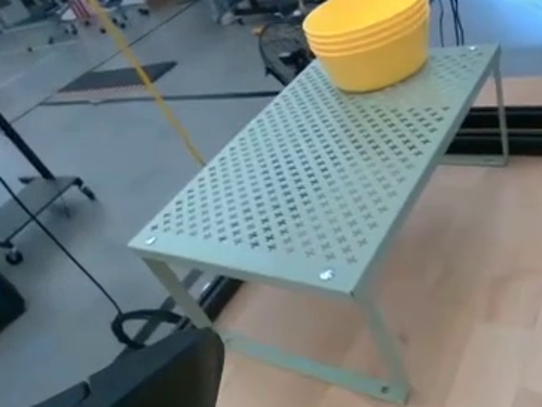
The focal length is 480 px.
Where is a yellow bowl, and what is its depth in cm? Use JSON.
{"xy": [367, 70], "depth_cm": 43.8}
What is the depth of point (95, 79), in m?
4.477
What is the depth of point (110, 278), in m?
2.092
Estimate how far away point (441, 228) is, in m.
0.489
